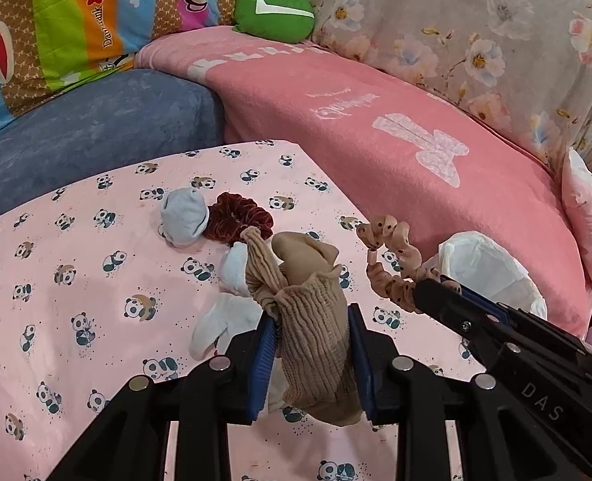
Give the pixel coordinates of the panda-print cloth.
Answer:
(60,306)

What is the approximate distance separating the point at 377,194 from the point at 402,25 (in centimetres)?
78.9

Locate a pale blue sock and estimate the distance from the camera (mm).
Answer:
[184,216], 263 mm

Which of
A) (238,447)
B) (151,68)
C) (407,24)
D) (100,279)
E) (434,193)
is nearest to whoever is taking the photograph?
(238,447)

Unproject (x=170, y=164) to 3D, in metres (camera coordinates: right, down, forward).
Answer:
(-0.194, -0.115, 0.383)

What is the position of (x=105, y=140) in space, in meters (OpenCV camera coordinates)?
(-0.388, -0.199, 0.435)

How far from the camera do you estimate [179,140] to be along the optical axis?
606 mm

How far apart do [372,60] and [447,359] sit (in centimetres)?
110.6

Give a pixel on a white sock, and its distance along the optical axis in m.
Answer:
(222, 324), 0.227 m

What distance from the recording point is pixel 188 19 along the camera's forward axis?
0.70 meters

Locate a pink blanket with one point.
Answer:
[398, 148]

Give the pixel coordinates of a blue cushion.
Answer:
(82, 135)

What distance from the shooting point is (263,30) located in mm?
884

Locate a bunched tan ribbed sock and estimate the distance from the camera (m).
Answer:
[312, 319], 0.099 m

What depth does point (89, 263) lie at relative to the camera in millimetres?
254

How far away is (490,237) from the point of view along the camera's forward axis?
1.338ft

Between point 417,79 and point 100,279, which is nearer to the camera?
point 100,279

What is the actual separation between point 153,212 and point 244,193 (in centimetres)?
12.7

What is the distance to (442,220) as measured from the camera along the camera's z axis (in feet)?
1.47

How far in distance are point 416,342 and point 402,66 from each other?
3.366 ft

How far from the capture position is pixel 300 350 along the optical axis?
100mm

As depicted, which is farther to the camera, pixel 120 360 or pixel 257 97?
pixel 257 97

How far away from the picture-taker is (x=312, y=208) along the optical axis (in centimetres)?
38.5
